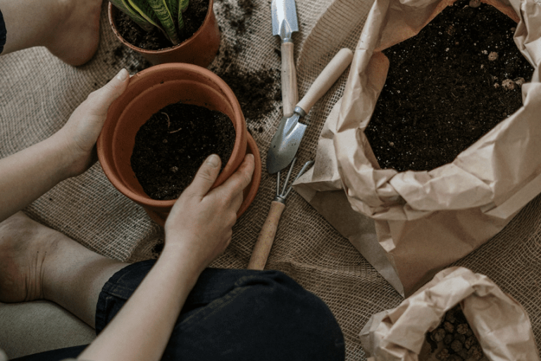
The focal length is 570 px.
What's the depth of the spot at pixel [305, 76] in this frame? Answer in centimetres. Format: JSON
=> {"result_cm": 84.9}
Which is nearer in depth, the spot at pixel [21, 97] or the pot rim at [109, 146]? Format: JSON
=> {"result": "pot rim at [109, 146]"}
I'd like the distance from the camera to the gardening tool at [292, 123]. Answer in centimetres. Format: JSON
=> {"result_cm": 81.0}
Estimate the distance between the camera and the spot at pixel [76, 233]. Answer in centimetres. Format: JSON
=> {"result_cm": 85.5}
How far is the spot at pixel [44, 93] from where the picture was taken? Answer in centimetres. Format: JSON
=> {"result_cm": 88.3}
